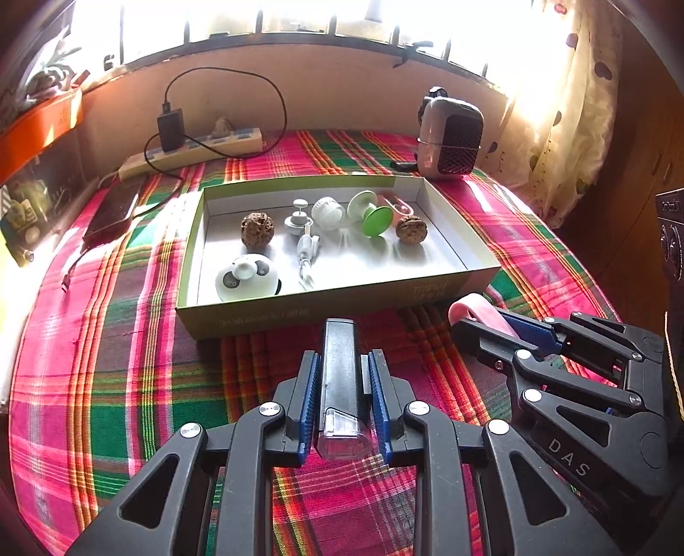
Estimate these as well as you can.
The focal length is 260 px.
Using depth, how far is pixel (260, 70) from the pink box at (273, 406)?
not found
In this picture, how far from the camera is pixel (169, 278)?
approx. 18.7 cm
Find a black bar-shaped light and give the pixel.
(340, 376)
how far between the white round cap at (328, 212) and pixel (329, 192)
approx. 4.7 cm
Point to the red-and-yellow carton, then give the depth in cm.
not in the image
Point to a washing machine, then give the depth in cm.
not in view
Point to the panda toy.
(246, 278)
